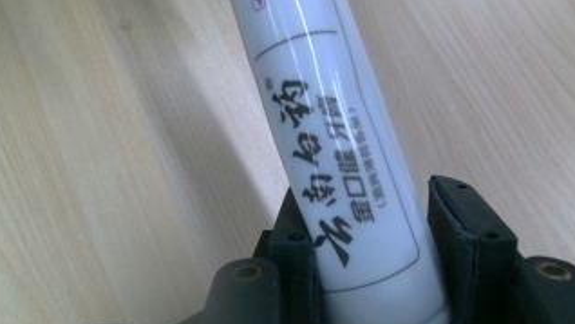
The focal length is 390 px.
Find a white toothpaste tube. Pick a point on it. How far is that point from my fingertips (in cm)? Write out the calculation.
Where the fingertips would meet: at (374, 207), depth ~ 11.2 cm
White toothpaste tube: at (387, 317), depth ~ 7.7 cm
Ahead = object depth - fingertip depth = 7.7 - 11.2 = -3.5 cm
Right of the fingertips ~ 0.0 cm
Down from the fingertips ~ 2.0 cm
Distance = sqrt(ahead**2 + right**2 + down**2) = sqrt((-3.5)**2 + 0.0**2 + 2.0**2) = 4.0 cm
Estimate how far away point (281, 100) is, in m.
0.077
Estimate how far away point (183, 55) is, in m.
0.183
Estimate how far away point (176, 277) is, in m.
0.151
